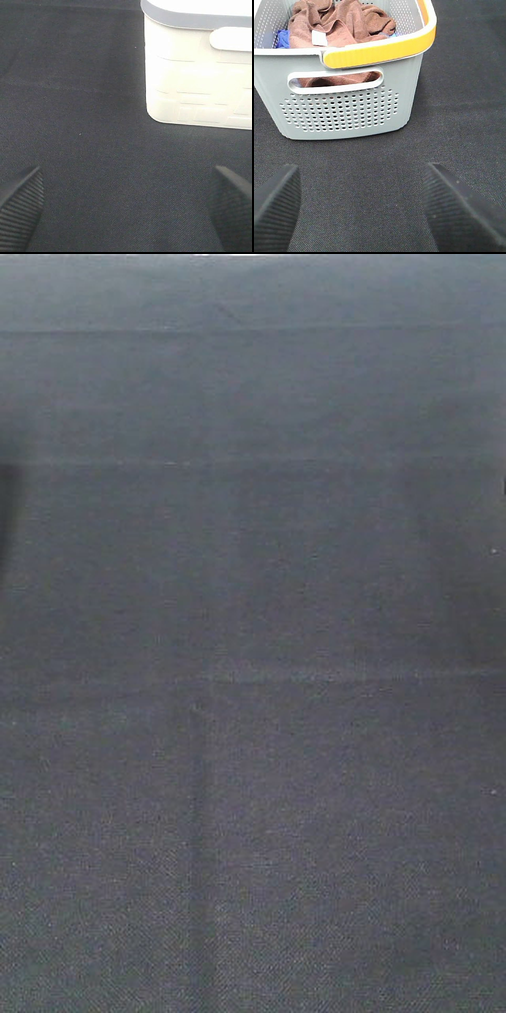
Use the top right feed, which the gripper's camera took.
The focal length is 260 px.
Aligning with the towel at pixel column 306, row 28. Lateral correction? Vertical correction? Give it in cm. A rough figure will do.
Left by 9 cm, up by 5 cm.

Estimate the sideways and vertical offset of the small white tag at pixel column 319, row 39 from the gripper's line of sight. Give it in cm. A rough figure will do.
Left by 7 cm, up by 3 cm.

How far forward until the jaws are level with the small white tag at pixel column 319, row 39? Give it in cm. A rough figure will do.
Around 38 cm.

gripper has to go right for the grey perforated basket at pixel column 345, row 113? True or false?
False.

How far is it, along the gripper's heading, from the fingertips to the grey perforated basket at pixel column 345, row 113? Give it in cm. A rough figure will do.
Around 26 cm.

